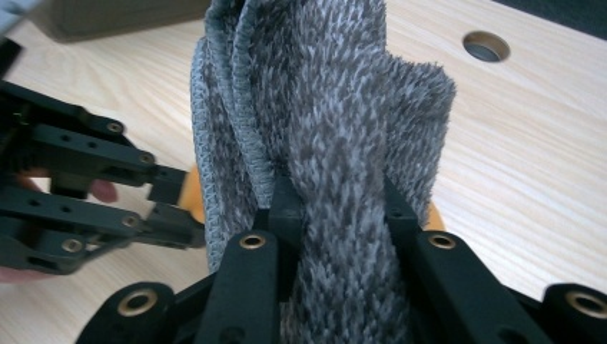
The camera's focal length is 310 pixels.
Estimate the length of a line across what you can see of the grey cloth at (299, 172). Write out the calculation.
True size ≈ 9.3 cm
Edge pixels: (201, 172), (435, 172)
Apparent size = 435 - 201 = 234 px
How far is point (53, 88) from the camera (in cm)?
29.0
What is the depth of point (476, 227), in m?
0.23
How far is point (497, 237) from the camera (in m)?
0.23
